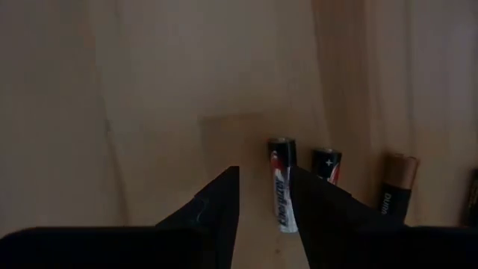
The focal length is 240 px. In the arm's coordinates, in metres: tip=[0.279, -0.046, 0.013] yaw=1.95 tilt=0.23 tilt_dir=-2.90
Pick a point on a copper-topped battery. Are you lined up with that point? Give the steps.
Copper-topped battery: pixel (400, 164)
Where the gripper would land: (259, 163)
Error right in the image ≈ 0.077 m
Error up in the image ≈ 0.001 m
Image right, in the arm's axes = (cos(yaw), sin(yaw)) = (cos(1.95), sin(1.95)) = (-0.370, 0.929)
Image up, in the arm's axes = (-sin(yaw), cos(yaw)) = (-0.929, -0.370)
Move = error right × image right + error up × image up = 0.077 × (-0.370, 0.929) + 0.001 × (-0.929, -0.370) = (-0.029, 0.071) m
Goal = tip + move = (0.279, -0.046) + (-0.029, 0.071) = (0.250, 0.025) m
Length of the move = √((-0.029)² + 0.071²) = 0.077 m
Lined up (within 0.02 m)? 0.077 ≥ 0.02, so no
